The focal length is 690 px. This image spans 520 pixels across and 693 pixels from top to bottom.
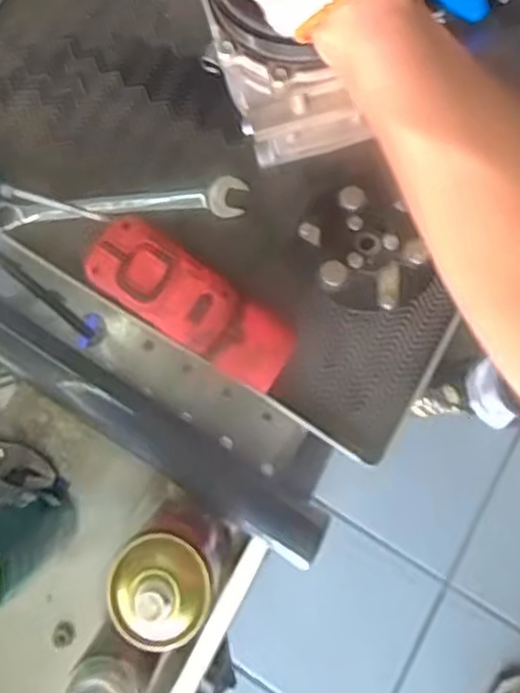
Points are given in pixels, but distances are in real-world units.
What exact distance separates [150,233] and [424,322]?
0.689ft

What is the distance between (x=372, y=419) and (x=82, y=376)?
23.1 centimetres

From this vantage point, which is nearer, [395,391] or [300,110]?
[300,110]

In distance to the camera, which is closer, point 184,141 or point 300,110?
point 300,110

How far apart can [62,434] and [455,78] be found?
446 millimetres

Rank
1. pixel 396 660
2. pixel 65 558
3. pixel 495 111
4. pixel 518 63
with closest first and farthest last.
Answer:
pixel 495 111 → pixel 518 63 → pixel 65 558 → pixel 396 660

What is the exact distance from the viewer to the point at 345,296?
49.9cm

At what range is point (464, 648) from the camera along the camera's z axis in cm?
132.9

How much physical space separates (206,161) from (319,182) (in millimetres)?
92

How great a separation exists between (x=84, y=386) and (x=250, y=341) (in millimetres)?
153

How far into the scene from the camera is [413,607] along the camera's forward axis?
1340 mm

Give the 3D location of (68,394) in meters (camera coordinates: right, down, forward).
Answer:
(-0.150, 0.031, 0.564)

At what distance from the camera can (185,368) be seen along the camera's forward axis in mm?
614

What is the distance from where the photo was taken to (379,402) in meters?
0.521

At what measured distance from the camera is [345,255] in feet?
1.673

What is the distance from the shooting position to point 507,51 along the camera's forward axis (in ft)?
1.672

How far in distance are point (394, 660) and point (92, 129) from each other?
3.604 ft

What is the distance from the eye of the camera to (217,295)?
0.500 meters

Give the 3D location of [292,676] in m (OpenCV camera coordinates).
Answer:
(0.051, 0.515, 1.321)

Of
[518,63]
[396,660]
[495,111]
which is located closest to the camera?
[495,111]

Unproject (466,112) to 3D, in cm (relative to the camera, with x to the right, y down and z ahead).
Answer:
(8.4, -9.4, 26.7)

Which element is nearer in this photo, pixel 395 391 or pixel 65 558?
pixel 395 391

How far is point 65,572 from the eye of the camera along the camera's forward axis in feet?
2.100
